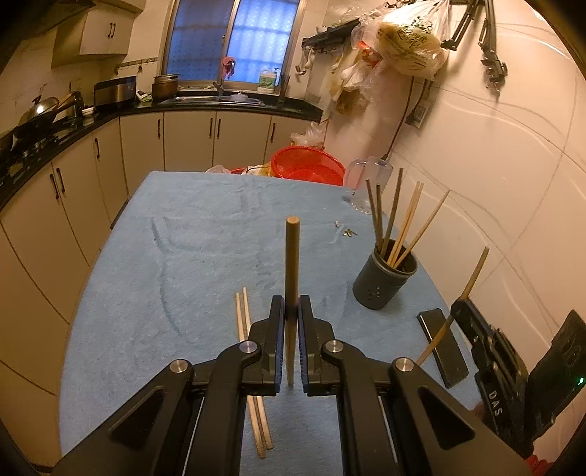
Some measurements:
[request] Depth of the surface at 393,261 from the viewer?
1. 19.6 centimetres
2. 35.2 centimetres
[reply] 2
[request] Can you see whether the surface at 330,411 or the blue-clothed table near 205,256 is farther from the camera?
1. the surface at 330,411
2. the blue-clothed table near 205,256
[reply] 2
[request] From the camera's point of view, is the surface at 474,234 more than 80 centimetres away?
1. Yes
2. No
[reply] 2
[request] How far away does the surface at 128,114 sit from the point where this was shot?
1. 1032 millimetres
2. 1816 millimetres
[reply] 1
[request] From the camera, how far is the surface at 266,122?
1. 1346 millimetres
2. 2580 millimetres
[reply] 1
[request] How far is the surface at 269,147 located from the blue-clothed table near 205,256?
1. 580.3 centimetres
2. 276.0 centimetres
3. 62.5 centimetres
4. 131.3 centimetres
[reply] 4
